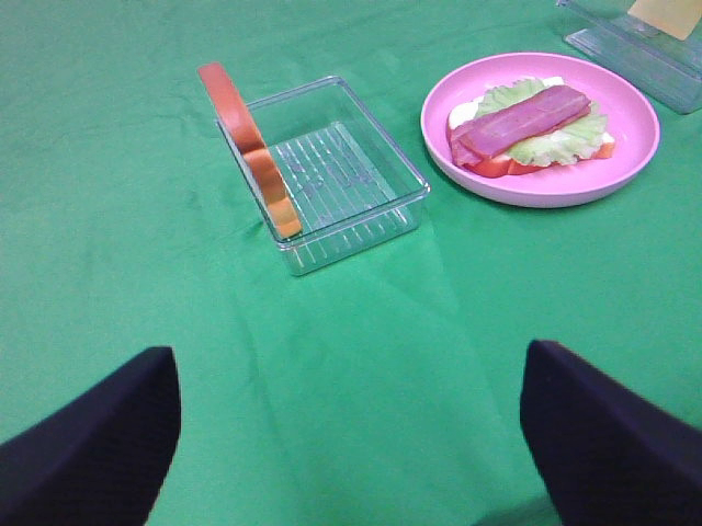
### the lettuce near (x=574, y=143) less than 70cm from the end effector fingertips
Yes.

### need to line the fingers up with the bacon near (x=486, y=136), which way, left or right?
right

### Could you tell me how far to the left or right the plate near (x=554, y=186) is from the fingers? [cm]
18.8 to the right

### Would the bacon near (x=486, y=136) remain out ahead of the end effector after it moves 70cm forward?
No.

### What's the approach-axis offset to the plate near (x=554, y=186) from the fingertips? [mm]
364

